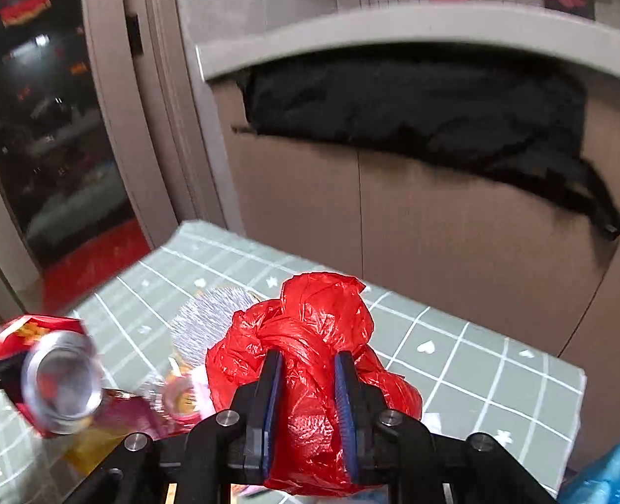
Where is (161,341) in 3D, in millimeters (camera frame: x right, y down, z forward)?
(-173, 100, 312)

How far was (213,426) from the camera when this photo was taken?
2.69 inches

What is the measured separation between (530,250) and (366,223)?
31.1 cm

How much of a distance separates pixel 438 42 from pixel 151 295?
1.715ft

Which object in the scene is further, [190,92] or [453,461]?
[190,92]

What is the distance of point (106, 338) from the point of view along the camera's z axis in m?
0.325

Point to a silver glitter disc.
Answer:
(211, 321)

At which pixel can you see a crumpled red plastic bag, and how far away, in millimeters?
(310,341), 122 millimeters

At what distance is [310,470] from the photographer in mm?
82

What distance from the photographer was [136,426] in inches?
6.74

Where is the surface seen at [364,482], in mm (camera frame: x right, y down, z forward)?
(13, 54, 56)

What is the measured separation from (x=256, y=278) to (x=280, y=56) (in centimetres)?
43.4

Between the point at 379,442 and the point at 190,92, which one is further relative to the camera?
the point at 190,92

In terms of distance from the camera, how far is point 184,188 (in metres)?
0.858

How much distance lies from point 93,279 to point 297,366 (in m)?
1.724

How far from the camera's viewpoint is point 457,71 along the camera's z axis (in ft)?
1.016

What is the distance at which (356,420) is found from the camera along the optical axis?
0.072 meters

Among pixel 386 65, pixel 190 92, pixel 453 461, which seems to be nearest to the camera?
pixel 453 461

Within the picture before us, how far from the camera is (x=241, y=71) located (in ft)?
1.999
